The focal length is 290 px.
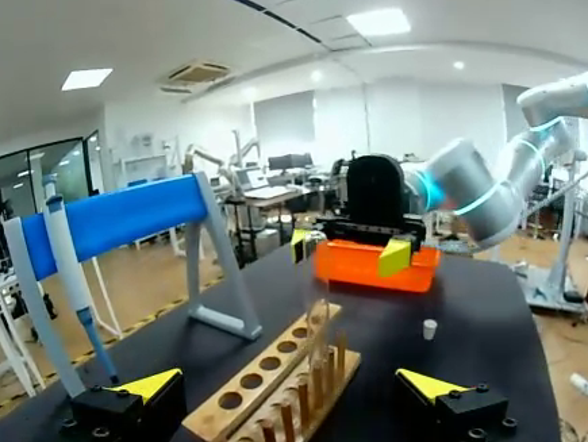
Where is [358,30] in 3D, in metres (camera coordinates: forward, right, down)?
(2.792, 0.755, -2.293)

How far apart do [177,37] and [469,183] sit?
10.701 ft

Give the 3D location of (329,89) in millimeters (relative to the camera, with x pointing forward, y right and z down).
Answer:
(5335, 701, -2664)

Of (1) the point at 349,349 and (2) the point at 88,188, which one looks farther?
(2) the point at 88,188

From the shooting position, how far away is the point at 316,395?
0.867ft

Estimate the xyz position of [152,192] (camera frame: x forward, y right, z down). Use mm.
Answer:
(346, -185, -43)

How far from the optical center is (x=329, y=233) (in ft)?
1.147

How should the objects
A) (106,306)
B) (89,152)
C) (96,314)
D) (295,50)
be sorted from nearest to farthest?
(96,314), (106,306), (295,50), (89,152)

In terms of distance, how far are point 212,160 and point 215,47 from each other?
62.29 inches

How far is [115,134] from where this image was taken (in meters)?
3.983

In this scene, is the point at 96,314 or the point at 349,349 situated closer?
the point at 349,349

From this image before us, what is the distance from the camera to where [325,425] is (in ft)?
0.837

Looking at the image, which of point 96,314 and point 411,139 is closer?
point 96,314

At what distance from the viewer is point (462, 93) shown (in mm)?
4082

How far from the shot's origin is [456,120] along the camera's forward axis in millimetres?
4277

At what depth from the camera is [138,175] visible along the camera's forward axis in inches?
170.01

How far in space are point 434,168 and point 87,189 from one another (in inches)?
241.25

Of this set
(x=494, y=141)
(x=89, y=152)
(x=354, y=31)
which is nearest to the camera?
(x=354, y=31)

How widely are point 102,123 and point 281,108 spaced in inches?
143.66

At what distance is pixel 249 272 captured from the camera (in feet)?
2.339

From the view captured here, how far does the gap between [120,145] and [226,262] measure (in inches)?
188.86

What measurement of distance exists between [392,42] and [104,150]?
183.13 inches

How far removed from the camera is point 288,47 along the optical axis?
339.7 centimetres
